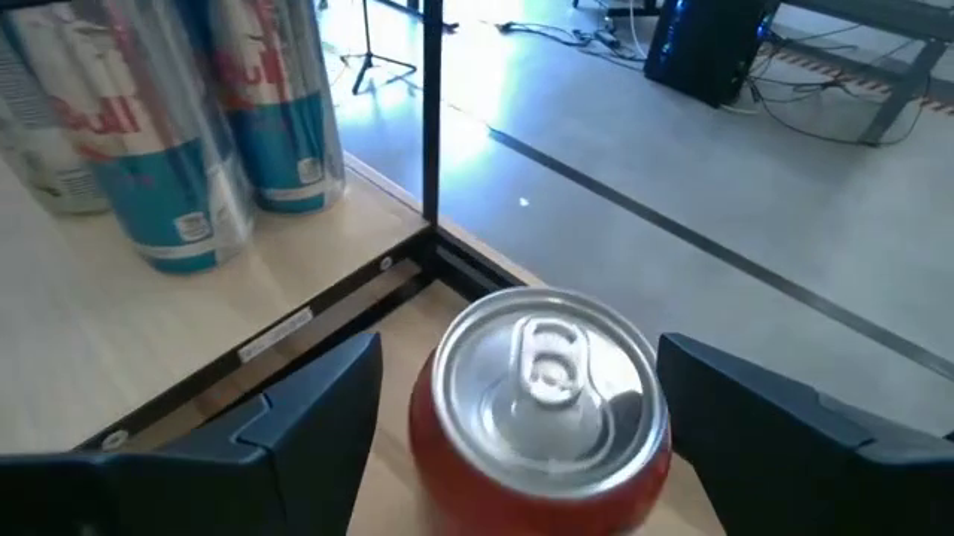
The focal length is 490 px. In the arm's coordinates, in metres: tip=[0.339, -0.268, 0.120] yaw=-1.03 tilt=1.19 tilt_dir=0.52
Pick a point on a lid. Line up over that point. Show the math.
Lid: pixel (544, 371)
Going straight down, the gripper lands at: (533, 356)
Error right in the image ≈ 0.002 m
Error up in the image ≈ -0.002 m
Image right, in the arm's axes = (cos(yaw), sin(yaw)) = (cos(-1.03), sin(-1.03)) = (0.515, -0.857)
Image up, in the arm's axes = (-sin(yaw), cos(yaw)) = (0.857, 0.515)
Move = error right · image right + error up · image up = 0.002 · (0.515, -0.857) + (-0.002) · (0.857, 0.515) = (-0.001, -0.003) m
New position = tip + move = (0.339, -0.268) + (-0.001, -0.003) = (0.338, -0.271) m
Distance to move = √((-0.001)² + (-0.003)²) = 0.003 m
Already lined up (within 0.02 m)? 0.003 < 0.02, so yes
